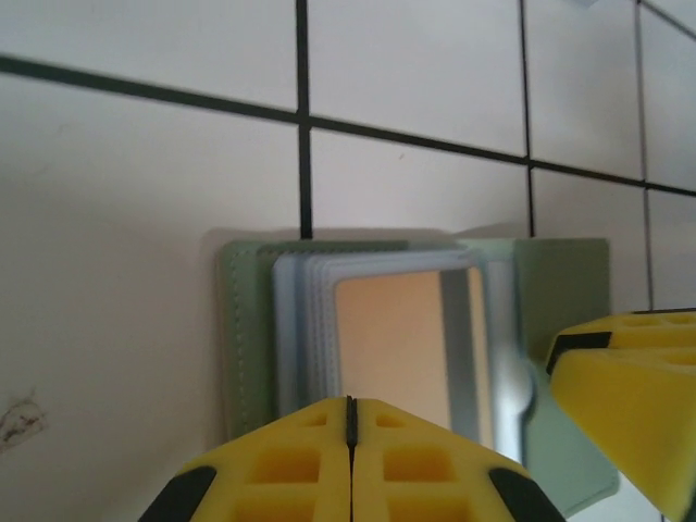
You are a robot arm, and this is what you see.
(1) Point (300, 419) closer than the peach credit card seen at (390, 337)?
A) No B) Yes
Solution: B) Yes
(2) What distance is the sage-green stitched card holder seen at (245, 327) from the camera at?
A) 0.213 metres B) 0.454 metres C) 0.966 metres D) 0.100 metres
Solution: D) 0.100 metres
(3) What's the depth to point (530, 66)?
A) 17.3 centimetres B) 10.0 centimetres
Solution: A) 17.3 centimetres
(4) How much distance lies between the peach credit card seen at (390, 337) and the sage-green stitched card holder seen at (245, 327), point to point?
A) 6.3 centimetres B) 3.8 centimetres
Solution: B) 3.8 centimetres
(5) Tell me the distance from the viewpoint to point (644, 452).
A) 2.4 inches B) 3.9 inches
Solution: B) 3.9 inches
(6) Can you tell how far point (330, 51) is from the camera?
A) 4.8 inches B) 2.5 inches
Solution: A) 4.8 inches
